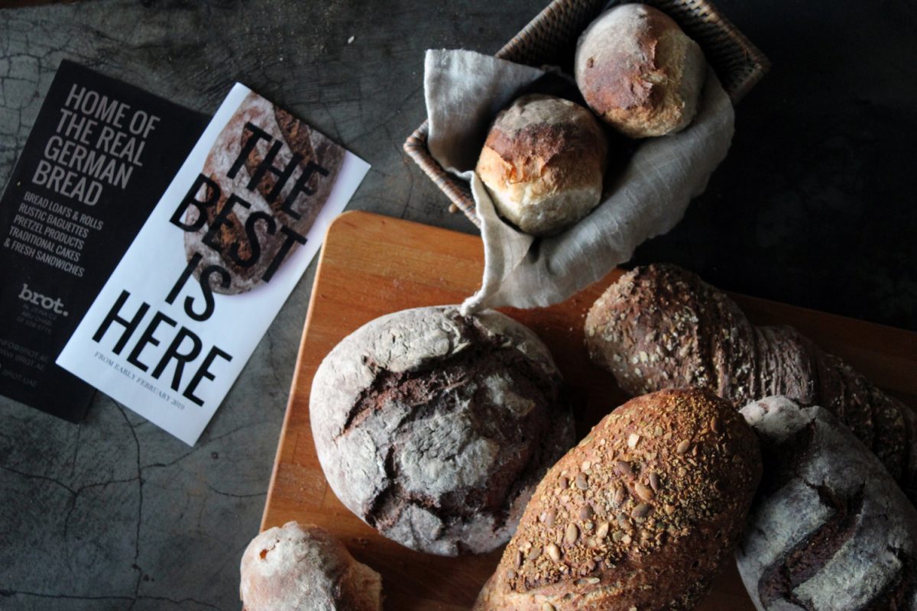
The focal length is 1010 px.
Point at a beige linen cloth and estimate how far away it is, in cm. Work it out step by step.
Pixel: (605, 225)
Edge pixels: (429, 148), (682, 211)
Apparent size = √((682 - 429)² + (211 - 148)²) = 261 px
Actual size ≈ 16.0 cm
Distance = focal length × actual size / apparent size = 1010 × 16.0 / 261 = 61.9 cm
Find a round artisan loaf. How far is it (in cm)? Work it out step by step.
Pixel: (439, 425)
Edge pixels: (312, 425), (571, 427)
Apparent size = √((571 - 312)² + (427 - 425)²) = 259 px
Actual size ≈ 16.0 cm
Distance = focal length × actual size / apparent size = 1010 × 16.0 / 259 = 62.4 cm
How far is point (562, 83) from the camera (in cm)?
65.6
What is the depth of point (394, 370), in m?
0.622
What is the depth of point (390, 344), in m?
0.629
